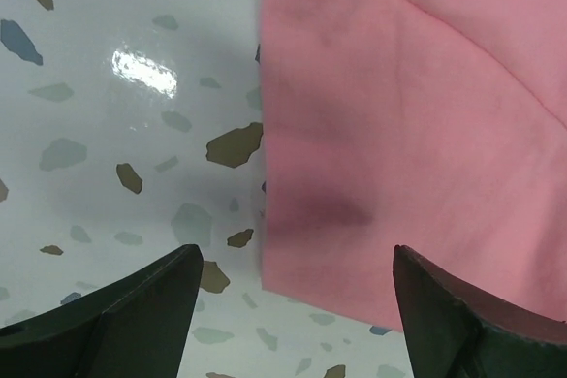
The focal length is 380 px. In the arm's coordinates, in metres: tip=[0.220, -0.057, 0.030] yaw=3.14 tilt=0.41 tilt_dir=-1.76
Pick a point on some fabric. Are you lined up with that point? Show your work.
Fabric: at (442, 89)
Spot straight below the gripper: (293, 222)
Offset right in the image ≈ 0.060 m
Offset up in the image ≈ 0.058 m
Image right, in the arm's axes = (cos(yaw), sin(yaw)) = (cos(3.14), sin(3.14)) = (-1.000, 0.002)
Image up, in the arm's axes = (-sin(yaw), cos(yaw)) = (-0.002, -1.000)
Move = offset right * image right + offset up * image up = 0.060 * (-1.000, 0.002) + 0.058 * (-0.002, -1.000) = (-0.060, -0.058) m
New position = tip + move = (0.220, -0.057) + (-0.060, -0.058) = (0.160, -0.115) m
Distance to move = sqrt((-0.060)^2 + (-0.058)^2) = 0.083 m
Lined up (within 0.02 m)? 0.083 >= 0.02, so no
